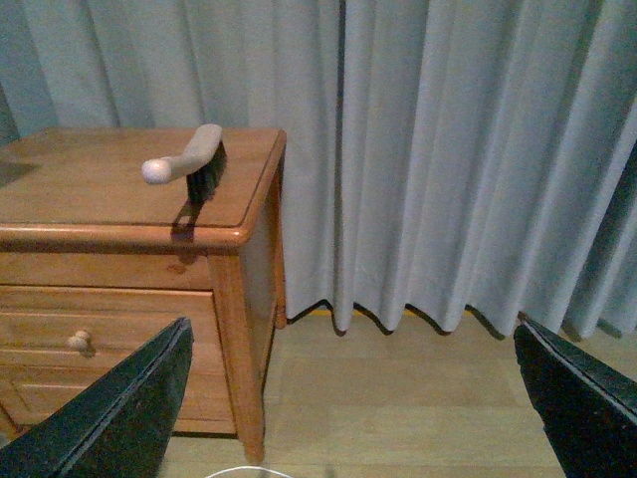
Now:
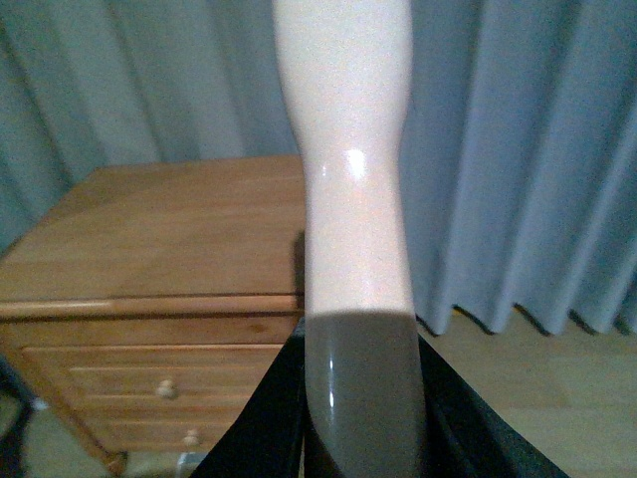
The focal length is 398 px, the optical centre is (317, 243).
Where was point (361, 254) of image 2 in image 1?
moved
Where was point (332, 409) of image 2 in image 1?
moved
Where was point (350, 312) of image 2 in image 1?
moved
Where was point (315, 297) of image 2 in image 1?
moved
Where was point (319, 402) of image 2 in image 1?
moved
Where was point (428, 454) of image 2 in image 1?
on the gripper
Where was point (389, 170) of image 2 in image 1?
moved
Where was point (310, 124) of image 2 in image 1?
moved
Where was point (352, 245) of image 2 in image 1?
moved
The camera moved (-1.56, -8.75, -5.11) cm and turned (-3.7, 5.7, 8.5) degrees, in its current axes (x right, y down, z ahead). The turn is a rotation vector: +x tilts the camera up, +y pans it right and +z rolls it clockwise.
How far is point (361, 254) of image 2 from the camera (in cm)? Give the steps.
In image 1: it moved, so can't triangulate
Estimated depth ≈ 8.1 cm
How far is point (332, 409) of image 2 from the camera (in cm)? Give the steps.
In image 1: it moved, so can't triangulate
Estimated depth ≈ 7.0 cm
